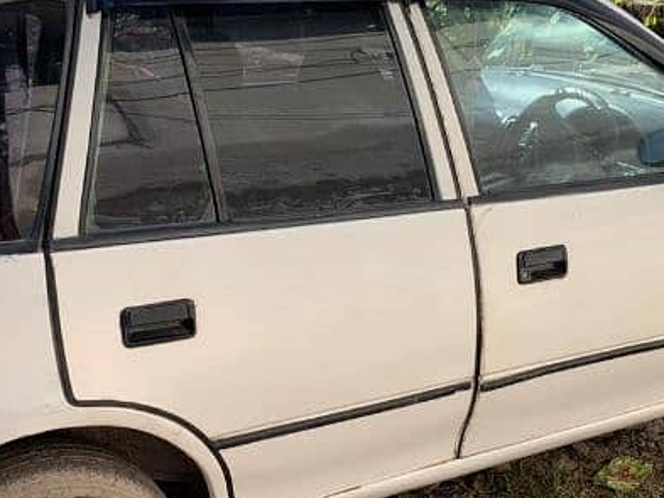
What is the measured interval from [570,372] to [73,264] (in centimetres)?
150

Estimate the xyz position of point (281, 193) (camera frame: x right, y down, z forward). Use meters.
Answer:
(-0.13, -0.14, 2.54)

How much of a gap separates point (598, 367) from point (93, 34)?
173cm

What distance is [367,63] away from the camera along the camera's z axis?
2.70 m

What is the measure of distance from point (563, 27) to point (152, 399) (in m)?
1.66

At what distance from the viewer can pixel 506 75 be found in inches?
120

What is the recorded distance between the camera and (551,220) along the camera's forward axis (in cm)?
284

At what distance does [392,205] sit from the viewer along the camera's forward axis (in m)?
2.66

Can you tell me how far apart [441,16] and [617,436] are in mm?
1860

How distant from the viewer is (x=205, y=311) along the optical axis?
2.38 meters

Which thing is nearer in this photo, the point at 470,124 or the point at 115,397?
the point at 115,397

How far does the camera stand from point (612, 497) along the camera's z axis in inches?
136

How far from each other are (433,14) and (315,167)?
1.84 feet

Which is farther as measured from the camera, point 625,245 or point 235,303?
point 625,245

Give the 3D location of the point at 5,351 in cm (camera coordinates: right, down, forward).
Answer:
(-70, 22, 219)

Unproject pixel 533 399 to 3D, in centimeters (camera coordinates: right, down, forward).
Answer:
(58, 44, 297)

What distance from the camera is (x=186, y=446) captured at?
8.05ft

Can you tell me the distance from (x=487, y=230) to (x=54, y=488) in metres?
1.27

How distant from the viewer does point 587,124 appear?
3094mm

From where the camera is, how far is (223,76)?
2.51 meters
